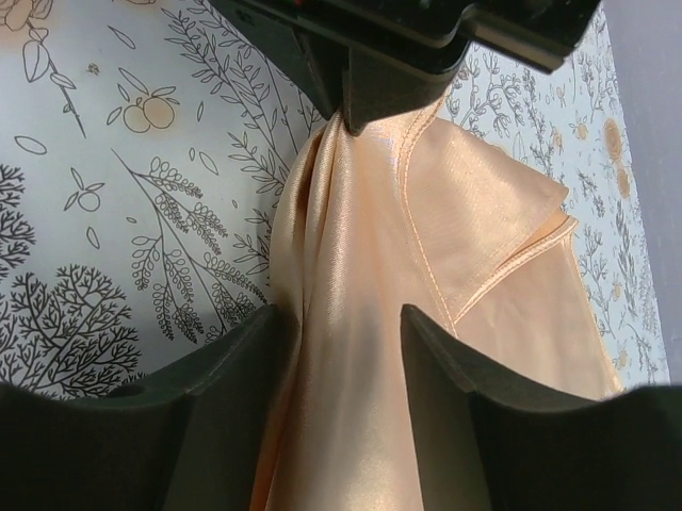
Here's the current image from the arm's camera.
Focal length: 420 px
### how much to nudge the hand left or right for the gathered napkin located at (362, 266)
0.9 centimetres right

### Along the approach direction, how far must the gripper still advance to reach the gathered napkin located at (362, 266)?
1.7 centimetres

